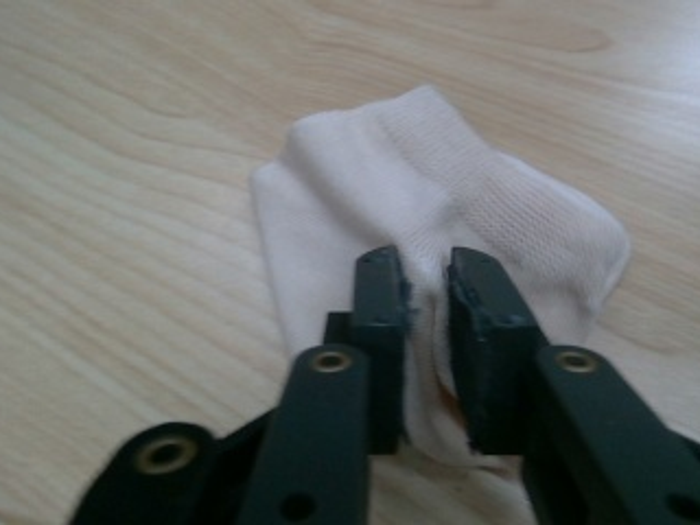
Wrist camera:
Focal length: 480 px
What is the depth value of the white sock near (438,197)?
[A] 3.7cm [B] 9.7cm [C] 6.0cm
B
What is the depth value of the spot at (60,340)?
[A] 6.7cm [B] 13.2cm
B
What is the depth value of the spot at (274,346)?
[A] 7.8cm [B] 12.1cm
B
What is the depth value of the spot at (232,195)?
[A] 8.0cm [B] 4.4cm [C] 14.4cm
C
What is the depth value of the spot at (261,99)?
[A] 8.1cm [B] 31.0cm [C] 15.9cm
C
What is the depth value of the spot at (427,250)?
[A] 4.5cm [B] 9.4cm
B
